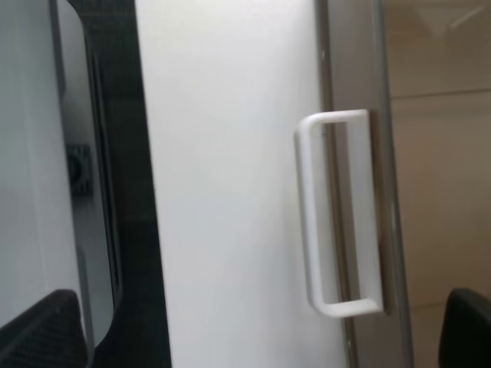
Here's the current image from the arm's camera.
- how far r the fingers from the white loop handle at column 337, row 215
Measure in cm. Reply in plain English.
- Straight-line range from the fingertips to the white loop handle at column 337, row 215: 16.7 centimeters.
